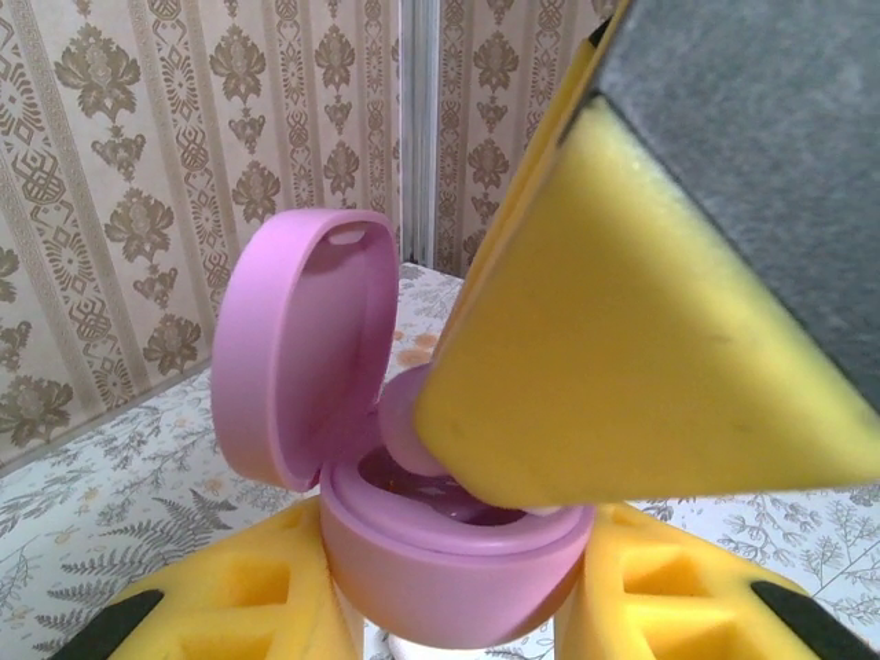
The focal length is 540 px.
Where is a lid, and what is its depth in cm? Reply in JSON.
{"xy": [304, 337], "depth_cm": 8.7}
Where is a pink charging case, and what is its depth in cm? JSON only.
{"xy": [454, 571], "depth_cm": 5.9}
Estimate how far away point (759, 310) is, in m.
0.036
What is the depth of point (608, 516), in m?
0.077
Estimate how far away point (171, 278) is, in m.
0.566
